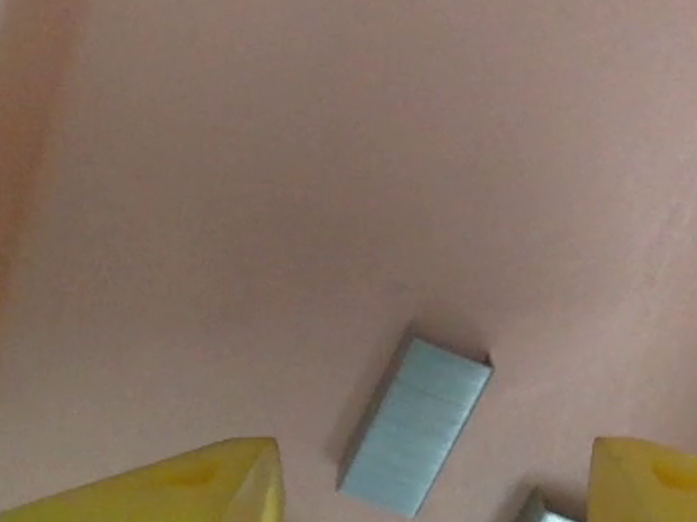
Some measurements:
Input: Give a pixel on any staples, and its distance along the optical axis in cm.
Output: x=415, y=428, 11.7 centimetres
